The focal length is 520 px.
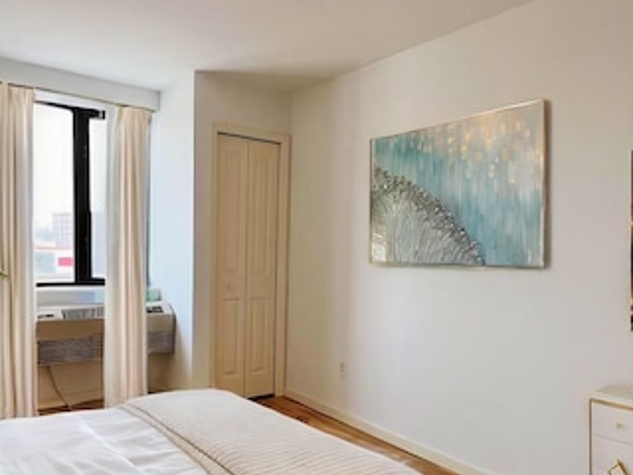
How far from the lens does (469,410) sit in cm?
302

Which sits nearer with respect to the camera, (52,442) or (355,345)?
(52,442)

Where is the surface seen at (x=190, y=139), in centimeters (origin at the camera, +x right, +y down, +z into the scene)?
(-96, -71, 406)

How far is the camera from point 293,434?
1.98 meters

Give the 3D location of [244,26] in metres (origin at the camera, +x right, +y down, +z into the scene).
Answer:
(-0.43, -1.22, 3.24)

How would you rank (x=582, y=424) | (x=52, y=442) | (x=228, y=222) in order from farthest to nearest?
1. (x=228, y=222)
2. (x=582, y=424)
3. (x=52, y=442)

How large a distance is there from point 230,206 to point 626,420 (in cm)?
314

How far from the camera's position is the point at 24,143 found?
3.86m

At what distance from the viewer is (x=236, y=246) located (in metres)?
4.36

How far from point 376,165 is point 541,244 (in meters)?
1.33

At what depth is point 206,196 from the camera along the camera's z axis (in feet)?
13.5

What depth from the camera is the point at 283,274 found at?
4.55 m

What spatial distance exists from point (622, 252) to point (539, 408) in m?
0.89

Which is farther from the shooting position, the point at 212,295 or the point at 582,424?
the point at 212,295

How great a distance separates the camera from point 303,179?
174 inches

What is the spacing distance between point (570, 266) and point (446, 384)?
41.3 inches

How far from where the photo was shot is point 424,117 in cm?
340

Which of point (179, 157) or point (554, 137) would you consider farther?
point (179, 157)

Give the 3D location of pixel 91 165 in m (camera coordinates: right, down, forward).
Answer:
(-1.90, -0.58, 4.48)

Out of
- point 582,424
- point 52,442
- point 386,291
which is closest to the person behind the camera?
point 52,442

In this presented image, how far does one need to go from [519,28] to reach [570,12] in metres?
0.27

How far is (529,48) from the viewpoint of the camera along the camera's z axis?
2881 millimetres

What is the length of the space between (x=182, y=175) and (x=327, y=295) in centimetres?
148
